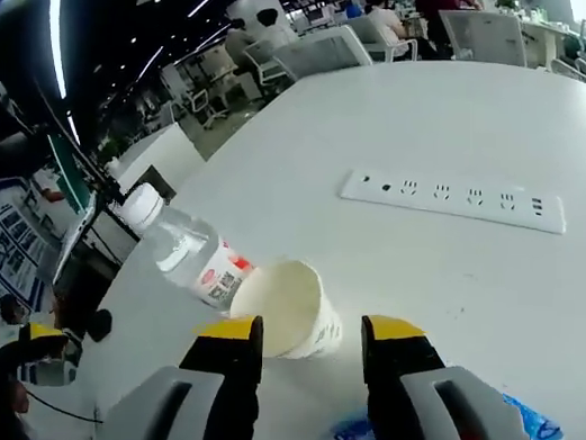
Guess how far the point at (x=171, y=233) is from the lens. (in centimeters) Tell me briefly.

The range from the camera to the point at (x=171, y=233) is 15.8 centimeters.

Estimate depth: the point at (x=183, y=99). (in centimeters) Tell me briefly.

The range from the camera to the point at (x=183, y=99) is 381.5 centimeters.

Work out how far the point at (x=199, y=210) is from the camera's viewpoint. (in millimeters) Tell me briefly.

The camera is separated from the point at (x=199, y=210) by 472 millimeters.

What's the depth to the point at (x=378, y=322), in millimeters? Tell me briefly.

Relative to the camera, the point at (x=378, y=322) sits at a depth of 97 millimeters.

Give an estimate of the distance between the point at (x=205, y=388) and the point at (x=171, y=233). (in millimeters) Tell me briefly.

From the point at (x=205, y=388) to the point at (x=171, y=233) it is 129 millimeters.

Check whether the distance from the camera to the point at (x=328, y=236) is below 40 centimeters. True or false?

true

